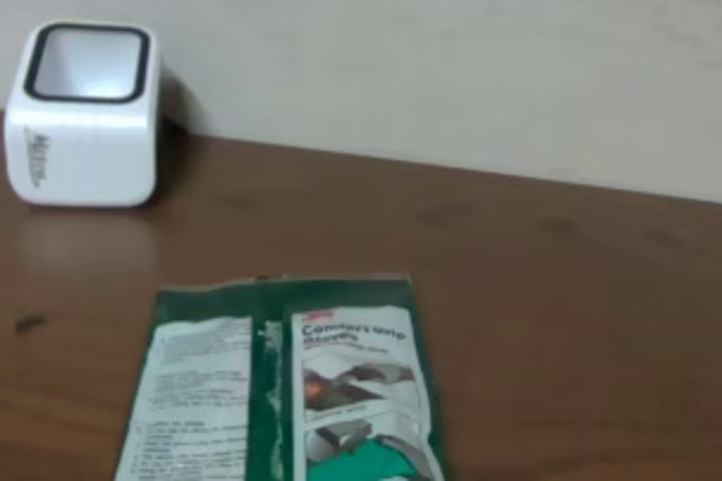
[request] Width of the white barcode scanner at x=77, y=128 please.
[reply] 8.8 cm
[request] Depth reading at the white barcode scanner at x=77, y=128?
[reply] 47.3 cm
